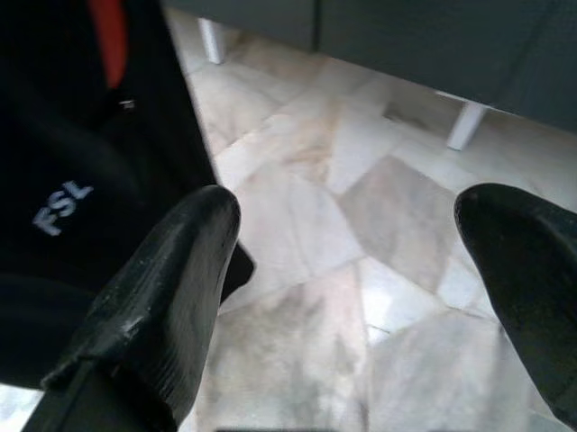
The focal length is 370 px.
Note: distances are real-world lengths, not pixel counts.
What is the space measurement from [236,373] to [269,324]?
99 millimetres

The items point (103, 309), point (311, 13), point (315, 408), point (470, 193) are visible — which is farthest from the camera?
point (311, 13)

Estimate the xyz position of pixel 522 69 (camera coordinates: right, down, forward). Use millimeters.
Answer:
(383, -230, 592)

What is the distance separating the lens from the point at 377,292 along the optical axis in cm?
69.0

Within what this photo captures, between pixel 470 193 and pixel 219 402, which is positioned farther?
pixel 219 402

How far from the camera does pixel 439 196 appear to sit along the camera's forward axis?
78.9 centimetres

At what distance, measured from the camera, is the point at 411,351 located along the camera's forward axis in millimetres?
633

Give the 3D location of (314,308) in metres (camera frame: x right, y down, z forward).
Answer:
(0.048, 0.185, 0.680)

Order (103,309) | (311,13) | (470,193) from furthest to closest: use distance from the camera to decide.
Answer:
(311,13)
(470,193)
(103,309)

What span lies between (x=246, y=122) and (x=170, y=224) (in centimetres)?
85.5

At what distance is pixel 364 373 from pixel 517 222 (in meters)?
0.616

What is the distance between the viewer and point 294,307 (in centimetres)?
68.3

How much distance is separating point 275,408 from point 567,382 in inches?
24.17

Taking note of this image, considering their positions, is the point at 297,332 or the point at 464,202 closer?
the point at 464,202

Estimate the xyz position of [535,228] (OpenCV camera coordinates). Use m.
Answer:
(0.048, 0.004, 0.071)

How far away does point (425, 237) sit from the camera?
2.444 ft

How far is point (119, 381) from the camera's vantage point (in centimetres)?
6.1

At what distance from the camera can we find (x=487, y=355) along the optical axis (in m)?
0.620

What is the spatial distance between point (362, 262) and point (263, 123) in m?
0.414

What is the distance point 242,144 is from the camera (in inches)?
34.28

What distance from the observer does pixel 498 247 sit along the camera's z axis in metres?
0.083

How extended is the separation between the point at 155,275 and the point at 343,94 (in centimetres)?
91.8

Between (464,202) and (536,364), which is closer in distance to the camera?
(536,364)
